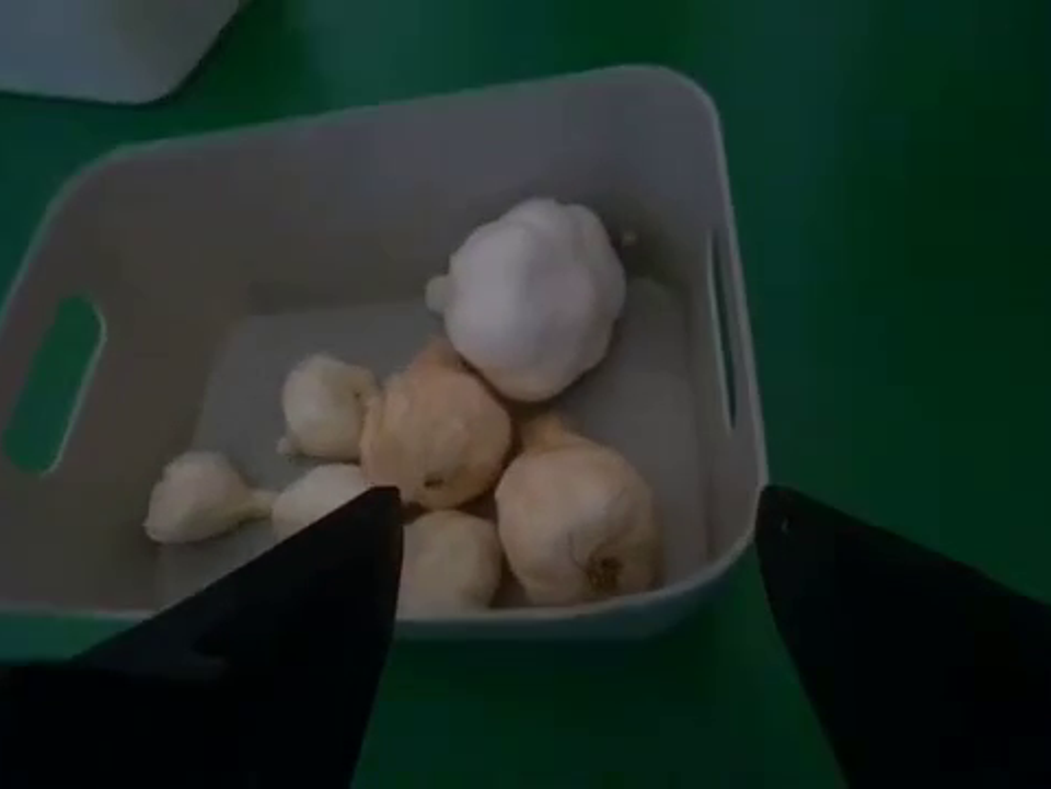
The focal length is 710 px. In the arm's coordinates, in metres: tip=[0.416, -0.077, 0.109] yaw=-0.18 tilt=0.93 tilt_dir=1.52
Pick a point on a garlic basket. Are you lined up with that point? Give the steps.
Garlic basket: pixel (366, 375)
Going straight down, the gripper lands at: (626, 671)
Offset right in the image ≈ -0.079 m
Offset up in the image ≈ 0.094 m
Image right, in the arm's axes = (cos(yaw), sin(yaw)) = (cos(-0.18), sin(-0.18)) = (0.984, -0.179)
Image up, in the arm's axes = (-sin(yaw), cos(yaw)) = (0.179, 0.984)
Move = offset right × image right + offset up × image up = -0.079 × (0.984, -0.179) + 0.094 × (0.179, 0.984) = (-0.061, 0.107) m
Target = tip + move = (0.416, -0.077) + (-0.061, 0.107) = (0.355, 0.030) m
Distance to move = √((-0.061)² + 0.107²) = 0.123 m
Lined up (within 0.02 m)? 0.123 ≥ 0.02, so no
